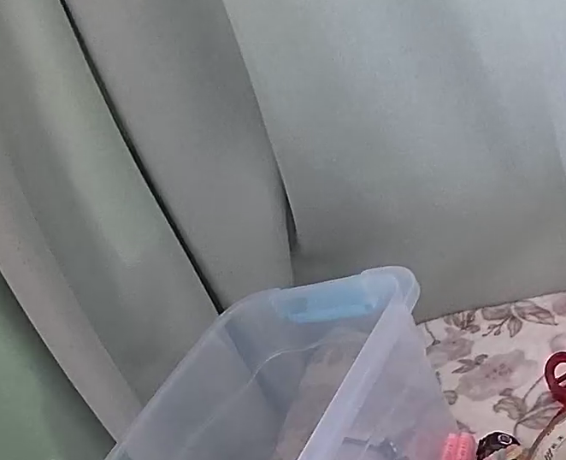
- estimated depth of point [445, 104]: 41.7 cm
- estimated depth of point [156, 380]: 51.0 cm
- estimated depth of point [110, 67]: 47.9 cm
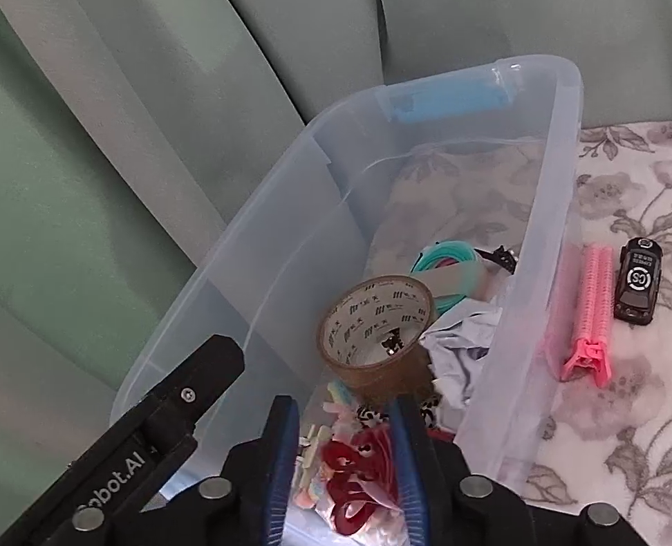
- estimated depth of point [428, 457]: 8.7 cm
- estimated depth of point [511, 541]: 5.8 cm
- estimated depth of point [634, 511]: 17.1 cm
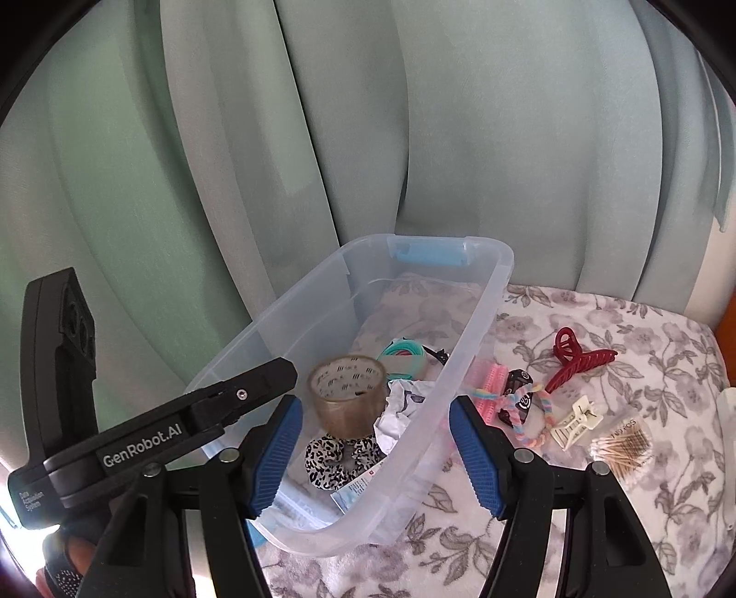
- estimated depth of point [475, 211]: 35.8 cm
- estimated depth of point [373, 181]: 36.9 cm
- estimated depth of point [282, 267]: 37.0 cm
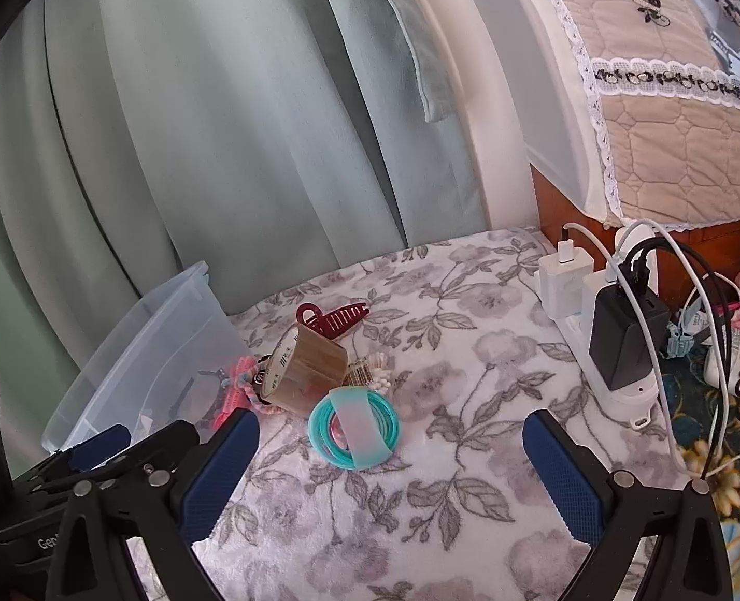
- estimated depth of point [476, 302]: 35.0 cm
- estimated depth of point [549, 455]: 7.8 cm
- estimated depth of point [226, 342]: 38.7 cm
